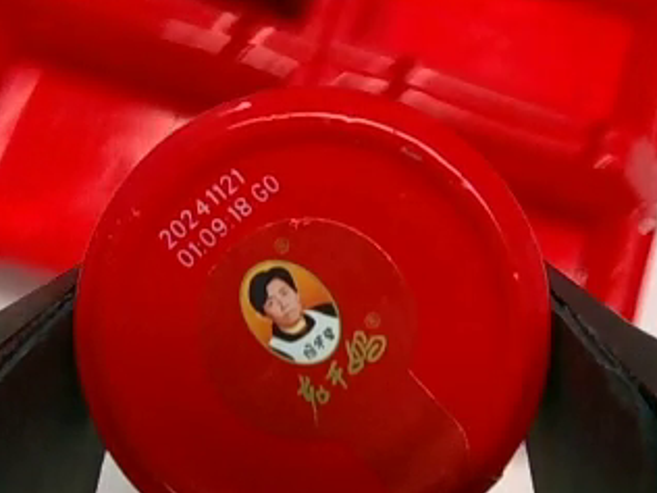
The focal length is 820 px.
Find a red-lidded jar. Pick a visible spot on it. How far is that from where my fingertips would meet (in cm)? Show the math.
Where the fingertips would meet: pixel (321, 271), depth ≈ 14.9 cm
Red-lidded jar: pixel (310, 333), depth ≈ 10.9 cm
Forward = object depth − fingertip depth = 10.9 − 14.9 = -4.0 cm
Right of the fingertips ≈ 0.0 cm
Down from the fingertips ≈ 0.4 cm
Total distance = √(forward² + right² + down²) = √((-4.0)² + 0.0² + 0.4²) = 4.0 cm
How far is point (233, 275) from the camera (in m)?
0.110
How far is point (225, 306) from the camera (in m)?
0.109
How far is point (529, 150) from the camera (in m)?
0.355
